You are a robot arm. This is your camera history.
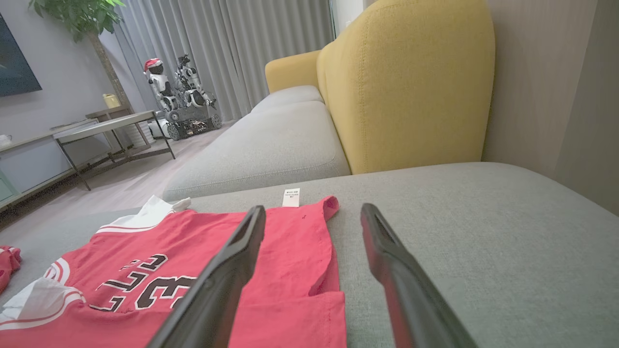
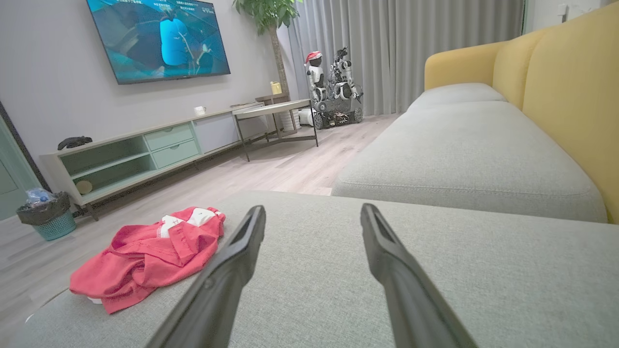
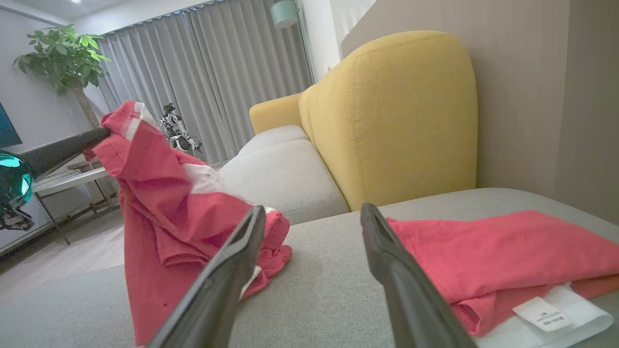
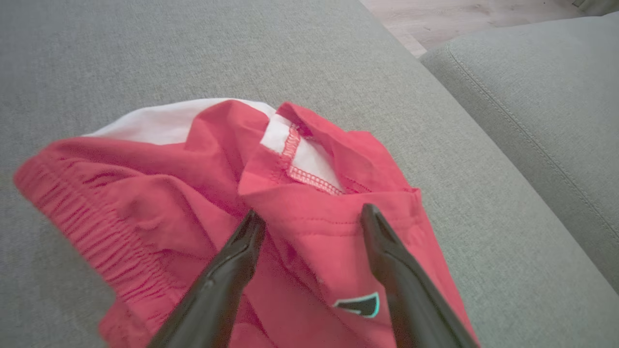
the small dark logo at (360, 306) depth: 0.3 feet
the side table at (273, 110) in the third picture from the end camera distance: 7.0 feet
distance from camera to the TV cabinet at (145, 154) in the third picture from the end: 6.2 feet
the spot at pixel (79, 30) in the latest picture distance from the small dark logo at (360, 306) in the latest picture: 1.0 feet
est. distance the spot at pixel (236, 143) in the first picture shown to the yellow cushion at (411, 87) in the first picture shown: 1.9 feet
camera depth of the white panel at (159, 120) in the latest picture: 0.4 feet
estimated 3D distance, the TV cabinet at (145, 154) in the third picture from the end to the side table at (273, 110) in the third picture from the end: 3.6 feet
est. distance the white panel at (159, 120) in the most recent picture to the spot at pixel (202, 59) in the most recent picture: 0.3 feet
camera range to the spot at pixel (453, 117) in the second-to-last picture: 1.7 feet
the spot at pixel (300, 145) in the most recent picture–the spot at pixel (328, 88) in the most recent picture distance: 0.3 feet
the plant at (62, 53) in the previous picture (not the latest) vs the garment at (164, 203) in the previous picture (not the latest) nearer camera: the garment
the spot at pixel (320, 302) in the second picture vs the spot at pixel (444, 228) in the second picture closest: the spot at pixel (320, 302) in the second picture
